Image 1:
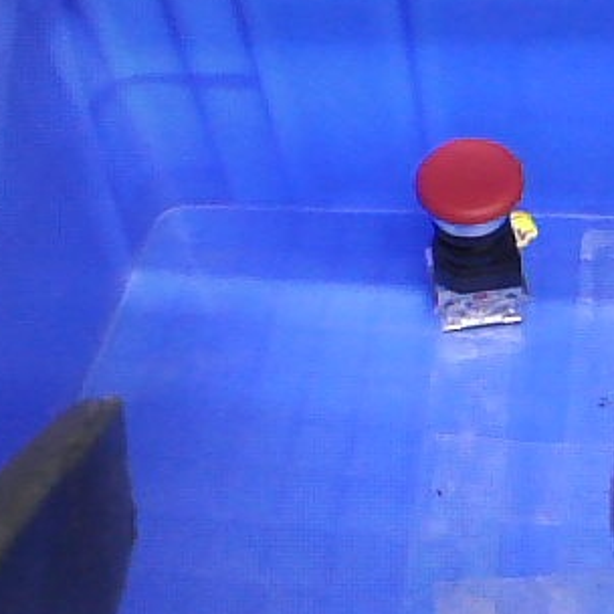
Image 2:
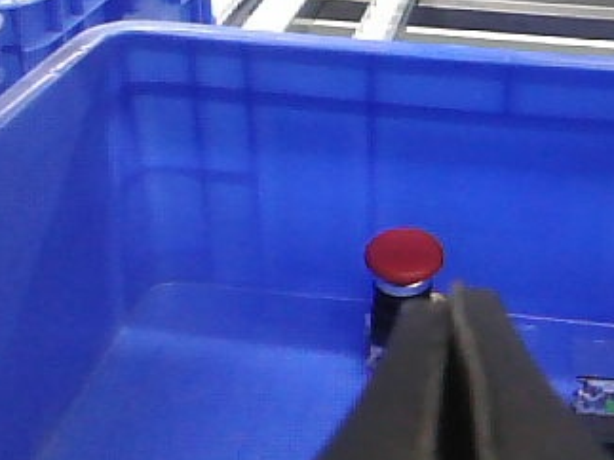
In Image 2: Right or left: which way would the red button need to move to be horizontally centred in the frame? Left.
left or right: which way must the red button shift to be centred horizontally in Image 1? Left.
